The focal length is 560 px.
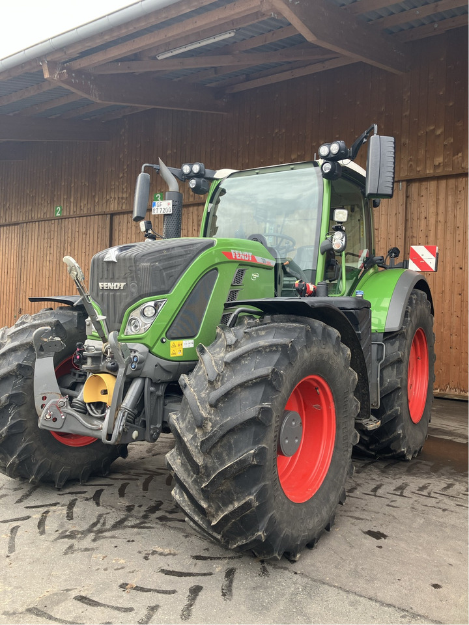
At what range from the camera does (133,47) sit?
25.7 ft

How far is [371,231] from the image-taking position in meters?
5.17

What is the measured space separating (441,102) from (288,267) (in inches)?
223

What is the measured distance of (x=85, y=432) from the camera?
10.4 feet

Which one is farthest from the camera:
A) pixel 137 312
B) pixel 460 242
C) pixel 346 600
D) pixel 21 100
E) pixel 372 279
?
pixel 21 100

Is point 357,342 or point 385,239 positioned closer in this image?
point 357,342

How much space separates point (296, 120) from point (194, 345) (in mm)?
7466

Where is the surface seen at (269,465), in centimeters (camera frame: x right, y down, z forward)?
(16, 72, 263)

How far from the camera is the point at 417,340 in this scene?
17.6 feet

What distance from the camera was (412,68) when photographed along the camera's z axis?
27.9 feet

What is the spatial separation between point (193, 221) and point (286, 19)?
486 centimetres

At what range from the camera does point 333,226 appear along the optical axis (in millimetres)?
4043

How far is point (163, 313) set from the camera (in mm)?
3234

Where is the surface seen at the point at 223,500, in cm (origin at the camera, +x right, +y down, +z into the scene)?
(-5, 87, 258)

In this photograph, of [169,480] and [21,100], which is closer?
[169,480]

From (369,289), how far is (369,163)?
141cm

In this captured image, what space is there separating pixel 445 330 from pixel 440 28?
4348mm

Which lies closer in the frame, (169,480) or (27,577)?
(27,577)

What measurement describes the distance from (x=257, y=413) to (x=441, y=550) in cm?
146

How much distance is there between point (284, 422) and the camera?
290 centimetres

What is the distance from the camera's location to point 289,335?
2.92 metres

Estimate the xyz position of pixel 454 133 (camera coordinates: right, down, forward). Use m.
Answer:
(3.21, -2.62, 8.18)

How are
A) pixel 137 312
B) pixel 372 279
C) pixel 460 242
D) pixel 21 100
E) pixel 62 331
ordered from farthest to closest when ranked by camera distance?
pixel 21 100
pixel 460 242
pixel 372 279
pixel 62 331
pixel 137 312
